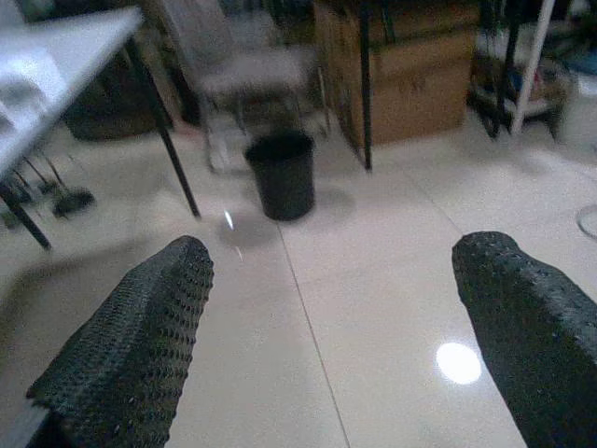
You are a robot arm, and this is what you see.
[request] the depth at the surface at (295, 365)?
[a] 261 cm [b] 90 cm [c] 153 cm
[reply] [b]
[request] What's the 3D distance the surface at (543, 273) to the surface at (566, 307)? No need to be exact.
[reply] 1 cm
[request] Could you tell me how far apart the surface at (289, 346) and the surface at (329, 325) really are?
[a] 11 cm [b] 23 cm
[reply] [a]
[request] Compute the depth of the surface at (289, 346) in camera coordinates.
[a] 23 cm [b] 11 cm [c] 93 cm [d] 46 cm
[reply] [c]
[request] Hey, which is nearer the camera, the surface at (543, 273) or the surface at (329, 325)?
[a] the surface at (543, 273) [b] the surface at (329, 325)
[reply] [a]
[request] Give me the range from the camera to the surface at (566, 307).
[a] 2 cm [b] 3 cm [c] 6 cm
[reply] [c]
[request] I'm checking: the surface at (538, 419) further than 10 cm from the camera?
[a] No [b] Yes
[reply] [a]
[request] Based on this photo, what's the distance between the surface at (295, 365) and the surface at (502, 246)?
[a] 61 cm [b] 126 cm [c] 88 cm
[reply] [c]
